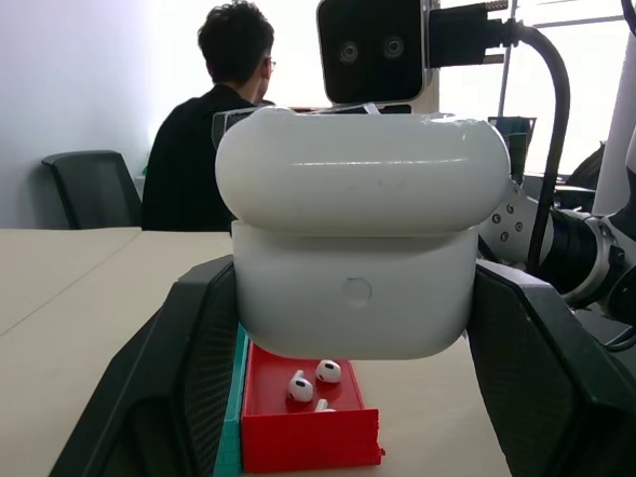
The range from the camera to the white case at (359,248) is 8.2 cm.
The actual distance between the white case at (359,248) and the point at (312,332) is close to 2.1 cm.
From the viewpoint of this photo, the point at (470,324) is 9.2 cm away.
